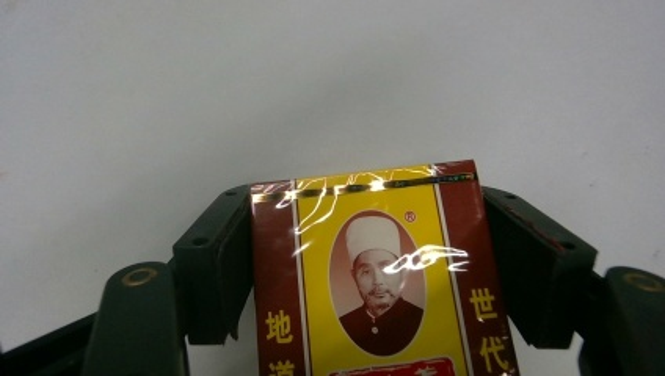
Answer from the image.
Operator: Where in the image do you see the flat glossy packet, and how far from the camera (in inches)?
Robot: (380, 274), 2.8 inches
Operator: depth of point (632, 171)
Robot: About 4.5 inches
